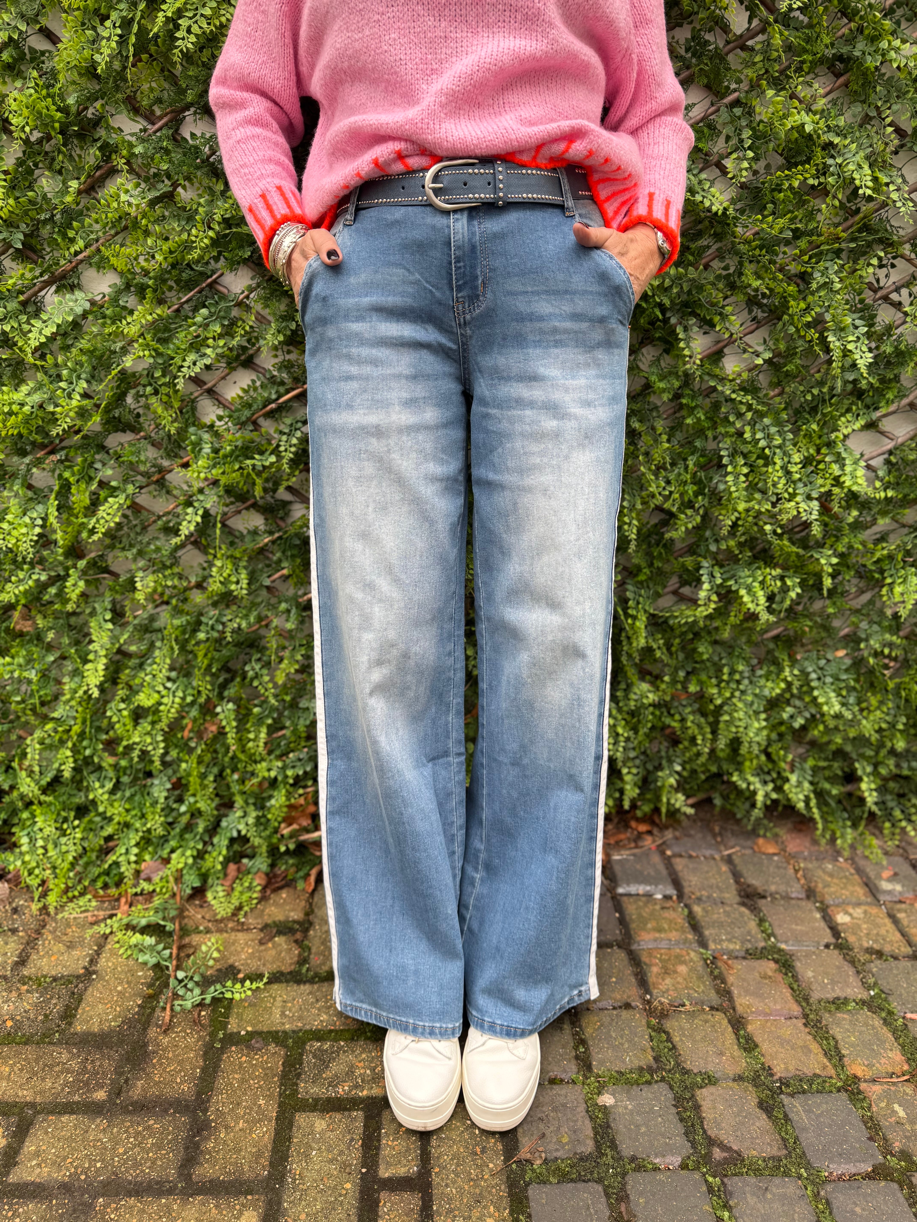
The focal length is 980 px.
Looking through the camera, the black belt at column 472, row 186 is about 1.149m away.
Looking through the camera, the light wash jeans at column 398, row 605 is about 1.222m away.
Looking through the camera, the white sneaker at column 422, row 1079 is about 1.277m away.
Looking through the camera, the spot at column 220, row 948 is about 1.565m away.
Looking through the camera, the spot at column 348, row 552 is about 1.218m away.
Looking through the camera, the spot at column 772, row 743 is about 1.809m away.
